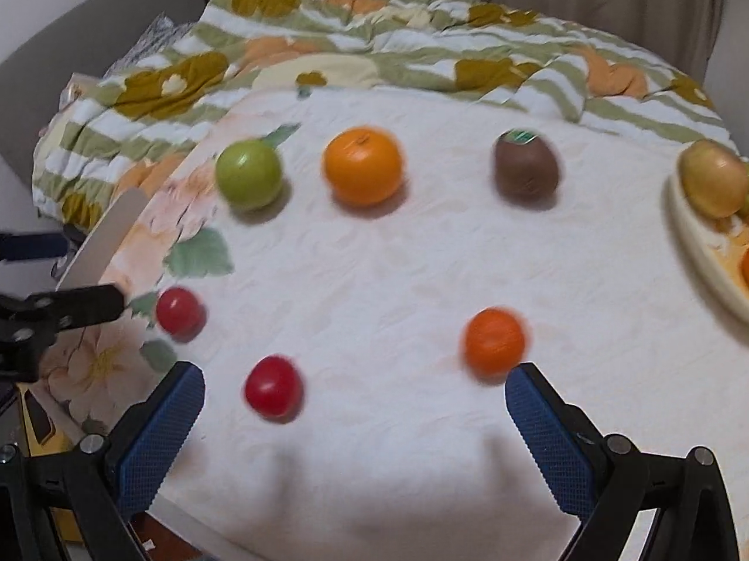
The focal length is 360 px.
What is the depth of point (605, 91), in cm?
60.3
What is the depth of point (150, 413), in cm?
7.7
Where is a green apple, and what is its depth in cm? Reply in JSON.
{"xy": [249, 171], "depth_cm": 24.3}
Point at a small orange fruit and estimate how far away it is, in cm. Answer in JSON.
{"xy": [362, 162], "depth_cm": 22.8}
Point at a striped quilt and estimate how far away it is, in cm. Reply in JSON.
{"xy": [262, 33], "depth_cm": 84.4}
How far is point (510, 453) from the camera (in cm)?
15.6
